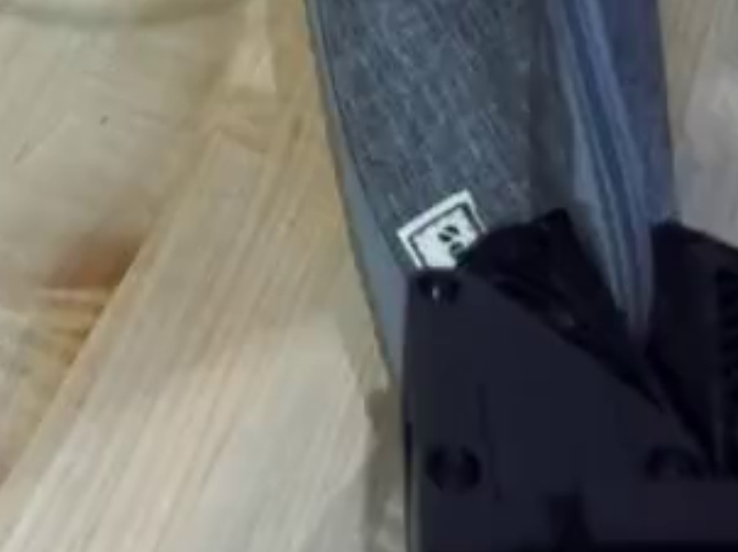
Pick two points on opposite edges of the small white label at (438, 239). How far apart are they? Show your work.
Physical size ≈ 1.9 cm
Edge pixels: (411, 257), (477, 215)
Apparent size = sqrt((477 - 411)^2 + (257 - 215)^2) = 78 px
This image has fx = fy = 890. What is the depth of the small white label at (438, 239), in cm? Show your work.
Depth = focal length * physical size / apparent size = 890 * 1.9 / 78 = 21.7 cm
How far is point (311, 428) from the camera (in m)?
0.234
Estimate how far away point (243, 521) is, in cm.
22.2
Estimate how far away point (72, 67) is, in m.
0.282
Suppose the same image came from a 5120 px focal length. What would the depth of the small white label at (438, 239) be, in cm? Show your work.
Depth = focal length * physical size / apparent size = 5120 * 1.9 / 78 = 124.7 cm
